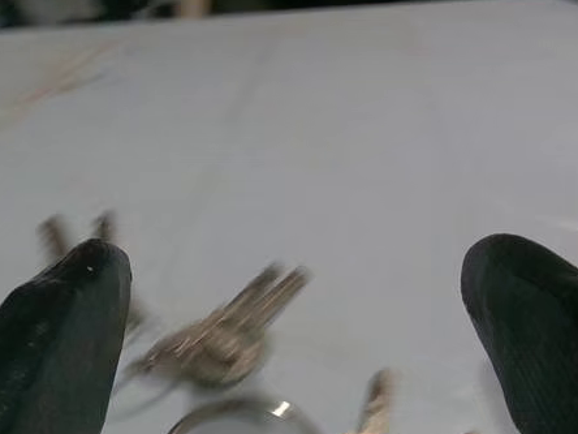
Depth to the keys located at (219, 340), please.
The keys located at (219, 340) sits about 16.4 cm away.
Depth to pixel (54, 355), please.
Pixel (54, 355) sits about 6.4 cm away.
Depth to pixel (223, 399), please.
Pixel (223, 399) sits about 14.7 cm away.
